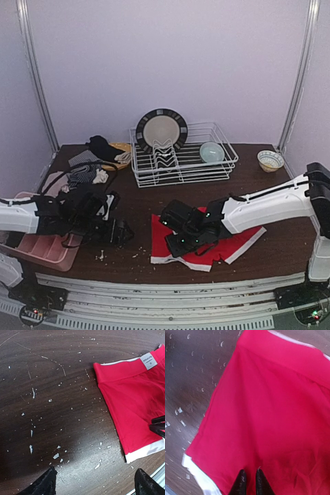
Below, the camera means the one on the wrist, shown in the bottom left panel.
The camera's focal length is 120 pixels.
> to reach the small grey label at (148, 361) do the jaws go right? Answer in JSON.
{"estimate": true}
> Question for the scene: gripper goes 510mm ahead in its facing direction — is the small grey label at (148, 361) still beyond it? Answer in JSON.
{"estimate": false}
